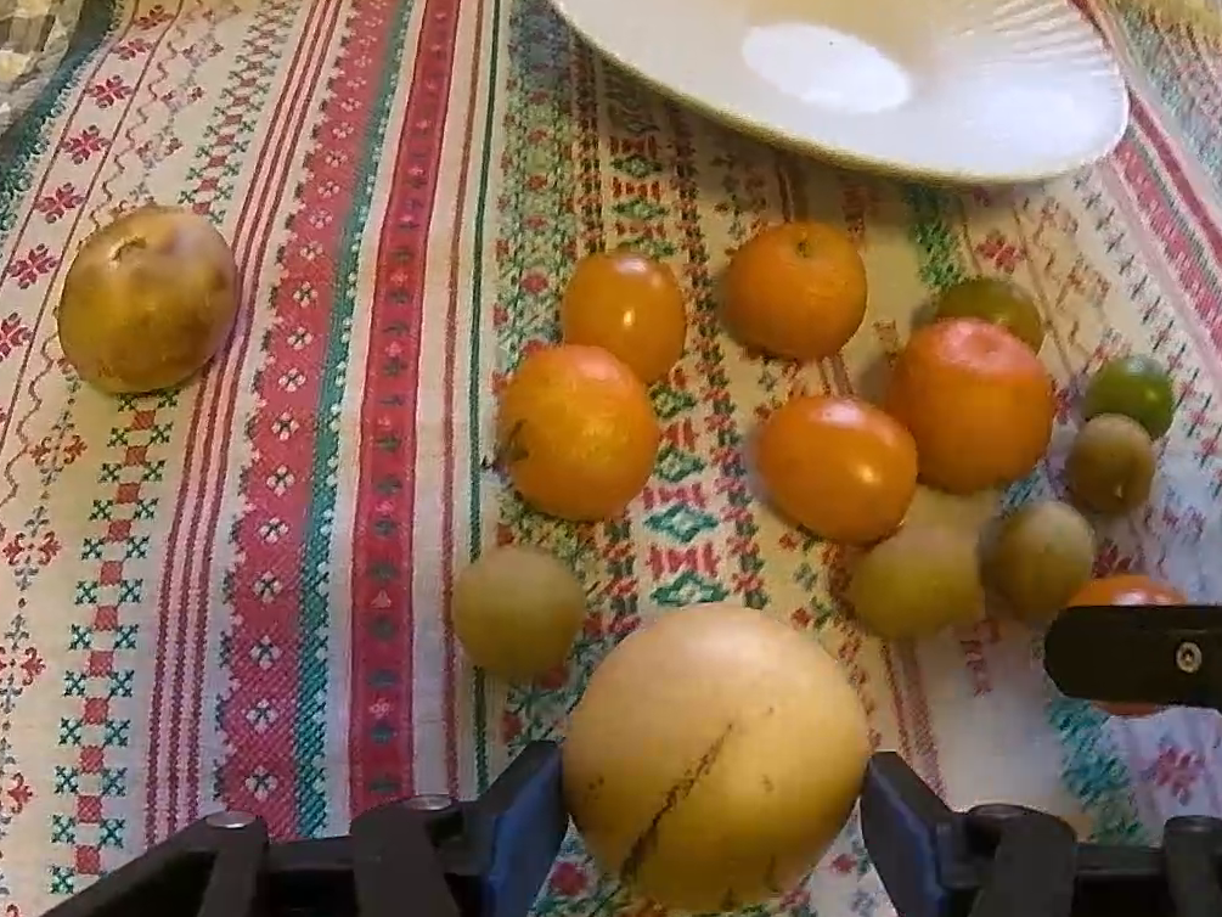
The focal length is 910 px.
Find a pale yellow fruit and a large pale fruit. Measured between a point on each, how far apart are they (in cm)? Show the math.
Pale yellow fruit: at (513, 600), depth ≈ 17.6 cm
Large pale fruit: at (716, 743), depth ≈ 12.9 cm
Offset across the image ≈ 4.4 cm
Depth offset = 17.6 - 12.9 = 4.7 cm
Straight-line distance = √(offset across the image² + depth offset²) = √(4.4² + 4.7²) = 6.4 cm
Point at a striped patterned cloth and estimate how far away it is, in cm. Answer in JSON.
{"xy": [108, 623], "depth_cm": 17.5}
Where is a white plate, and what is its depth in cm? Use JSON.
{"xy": [845, 24], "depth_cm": 31.4}
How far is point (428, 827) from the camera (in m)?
0.099
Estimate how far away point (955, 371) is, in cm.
20.9
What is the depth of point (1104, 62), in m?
0.284
